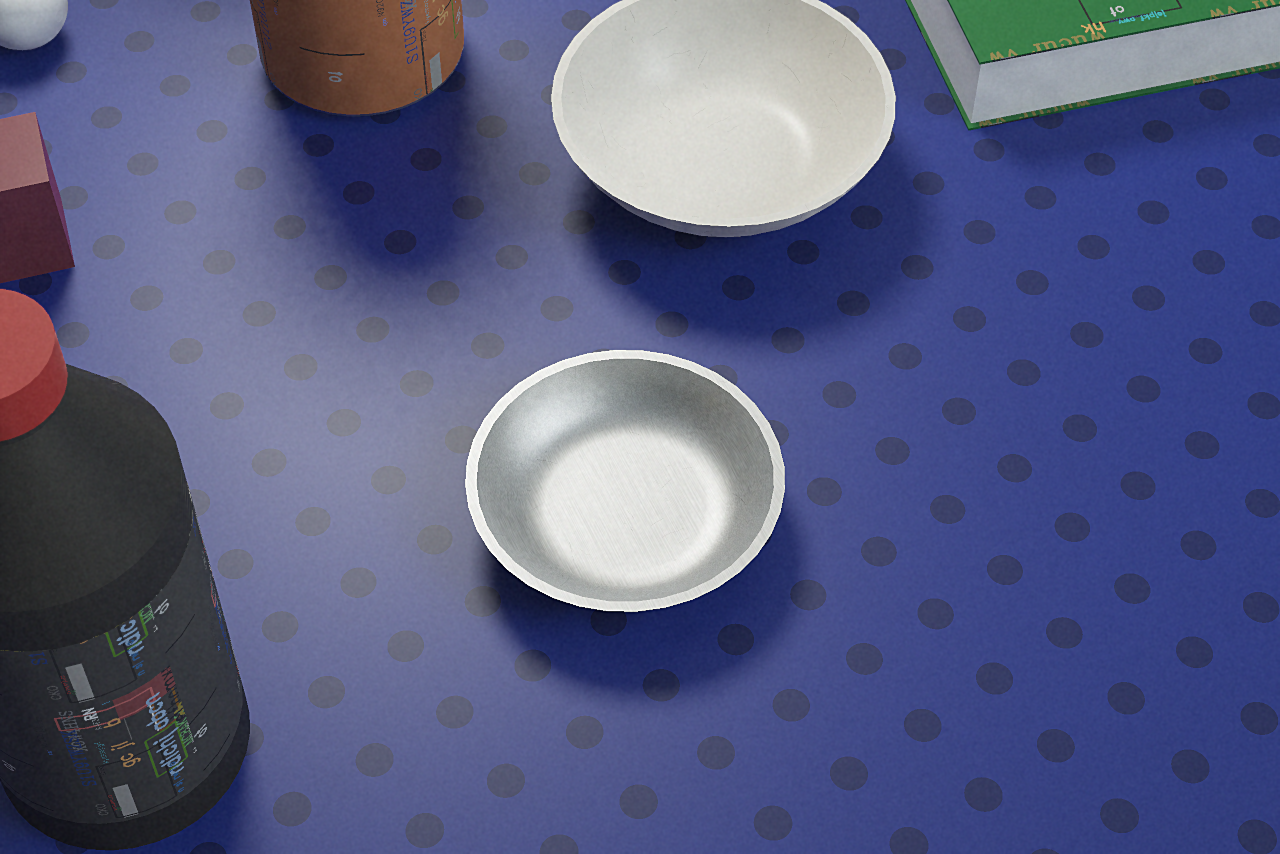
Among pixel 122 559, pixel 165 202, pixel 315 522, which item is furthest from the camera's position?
pixel 165 202

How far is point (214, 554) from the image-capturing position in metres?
0.630

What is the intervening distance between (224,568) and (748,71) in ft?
0.771

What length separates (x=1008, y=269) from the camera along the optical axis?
69.1 cm

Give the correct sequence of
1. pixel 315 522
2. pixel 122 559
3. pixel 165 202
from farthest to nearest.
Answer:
pixel 165 202
pixel 315 522
pixel 122 559

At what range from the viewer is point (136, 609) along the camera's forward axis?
504 mm

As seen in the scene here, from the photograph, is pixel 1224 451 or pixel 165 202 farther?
pixel 165 202

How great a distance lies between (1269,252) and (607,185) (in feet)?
0.664

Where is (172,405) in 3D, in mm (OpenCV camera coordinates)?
(-134, -6, 660)

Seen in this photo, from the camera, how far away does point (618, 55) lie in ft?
2.357

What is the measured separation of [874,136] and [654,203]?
69 millimetres

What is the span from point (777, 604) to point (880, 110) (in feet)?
0.540

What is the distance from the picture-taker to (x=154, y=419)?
0.510m

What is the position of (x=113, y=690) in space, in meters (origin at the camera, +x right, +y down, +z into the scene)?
(-0.119, 0.060, 0.519)

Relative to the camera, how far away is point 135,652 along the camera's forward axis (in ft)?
1.685

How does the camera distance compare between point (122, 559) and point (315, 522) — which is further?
point (315, 522)

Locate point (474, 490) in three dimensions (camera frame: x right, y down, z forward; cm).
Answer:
(-4.5, 1.7, 62.1)

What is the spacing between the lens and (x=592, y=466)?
0.643 m

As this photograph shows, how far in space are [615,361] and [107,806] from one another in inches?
7.41

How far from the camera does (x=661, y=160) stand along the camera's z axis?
711 millimetres

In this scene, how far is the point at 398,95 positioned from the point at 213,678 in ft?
0.772

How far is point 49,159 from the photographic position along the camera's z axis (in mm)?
692

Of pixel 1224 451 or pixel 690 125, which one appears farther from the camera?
pixel 690 125
